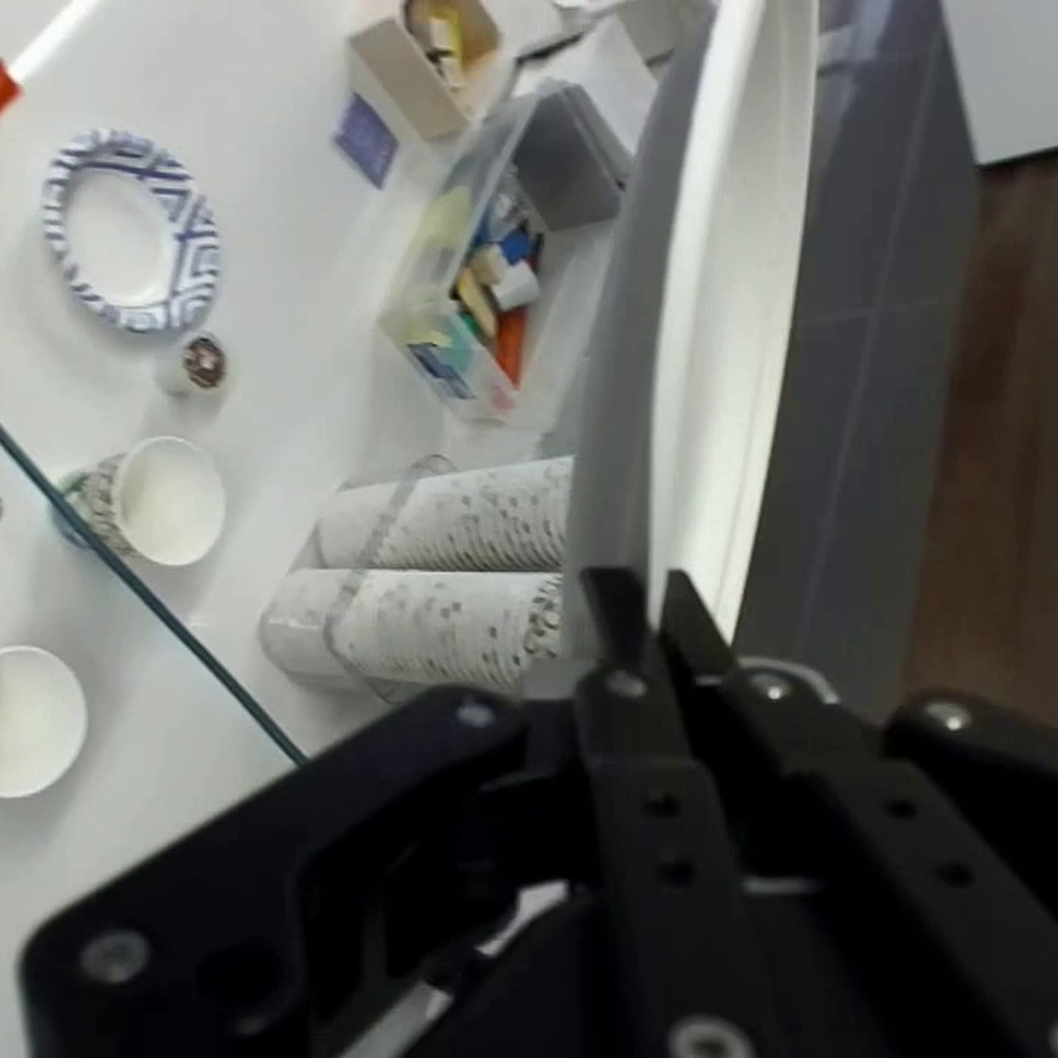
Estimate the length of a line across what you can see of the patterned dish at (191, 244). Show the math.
Physical size ≈ 16.0 cm
Opposite edges: (83, 135), (182, 334)
Size in pixels = sqrt((182 - 83)^2 + (334 - 135)^2) = 222 px
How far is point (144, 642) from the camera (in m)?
0.843
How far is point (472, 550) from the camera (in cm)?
88.6
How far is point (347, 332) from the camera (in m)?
1.034
